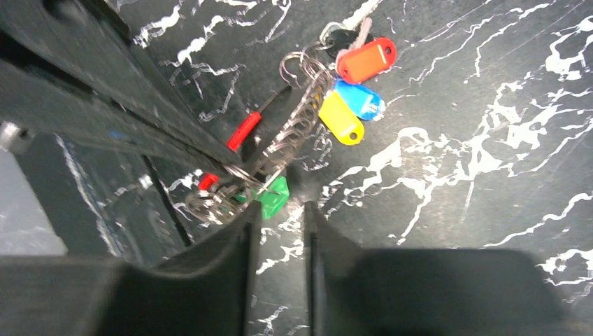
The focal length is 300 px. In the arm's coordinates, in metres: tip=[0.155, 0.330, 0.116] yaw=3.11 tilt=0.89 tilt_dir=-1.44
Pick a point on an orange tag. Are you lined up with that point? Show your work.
Orange tag: at (369, 59)
Spot straight below the gripper: (310, 192)
Gap right in the image: about 0.047 m
Gap up in the image: about 0.099 m
Image right, in the arm's axes = (cos(yaw), sin(yaw)) = (cos(3.11), sin(3.11)) = (-1.000, 0.032)
Image up, in the arm's axes = (-sin(yaw), cos(yaw)) = (-0.032, -1.000)
Move = gap right * image right + gap up * image up = 0.047 * (-1.000, 0.032) + 0.099 * (-0.032, -1.000) = (-0.050, -0.097) m
Goal = tip + move = (0.155, 0.330) + (-0.050, -0.097) = (0.105, 0.233) m
Distance to move = sqrt((-0.050)^2 + (-0.097)^2) = 0.109 m
Lined up (within 0.02 m)? 0.109 >= 0.02, so no
